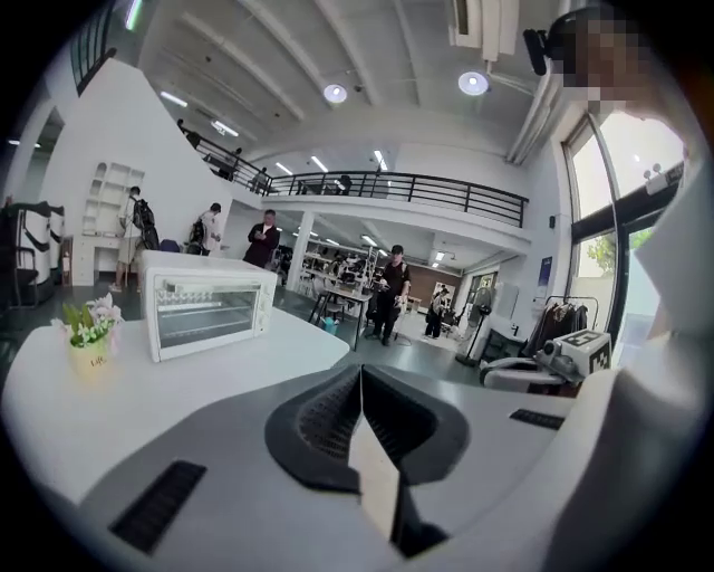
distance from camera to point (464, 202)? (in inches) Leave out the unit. 120.5
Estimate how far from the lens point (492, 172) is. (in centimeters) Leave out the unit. 278.9
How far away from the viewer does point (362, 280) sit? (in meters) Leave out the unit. 3.773
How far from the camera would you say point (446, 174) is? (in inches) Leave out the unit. 126.3
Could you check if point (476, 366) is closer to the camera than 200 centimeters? No
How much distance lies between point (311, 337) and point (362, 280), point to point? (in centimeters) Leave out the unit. 306.7
